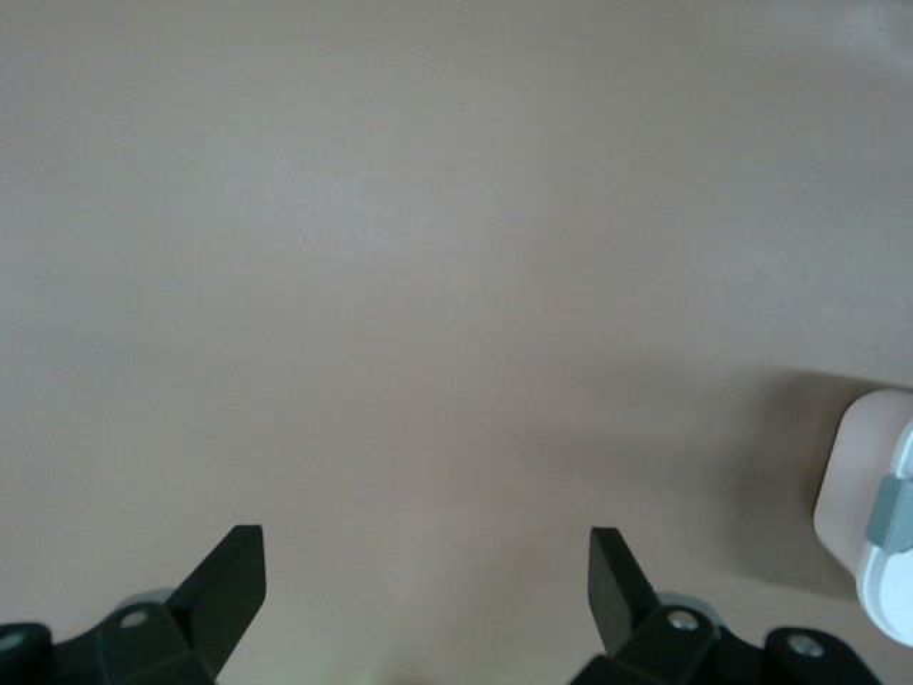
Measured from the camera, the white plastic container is 53.2 cm away.
